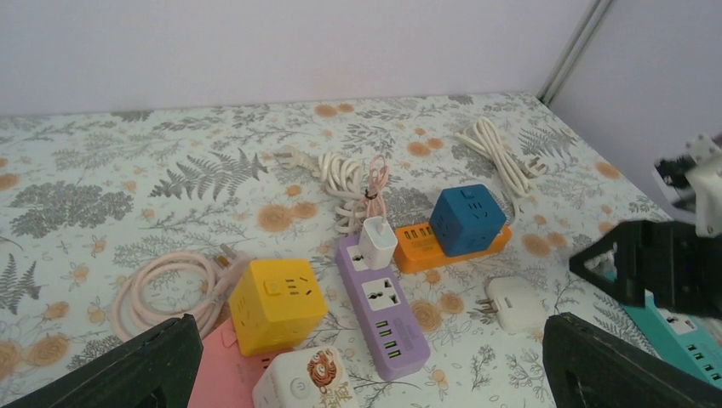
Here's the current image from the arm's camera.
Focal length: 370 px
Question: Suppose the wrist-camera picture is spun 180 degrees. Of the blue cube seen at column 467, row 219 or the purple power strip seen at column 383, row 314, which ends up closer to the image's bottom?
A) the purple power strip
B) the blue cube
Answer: B

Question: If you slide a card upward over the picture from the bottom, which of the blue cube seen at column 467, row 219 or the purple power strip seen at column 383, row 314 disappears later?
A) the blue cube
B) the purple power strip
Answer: A

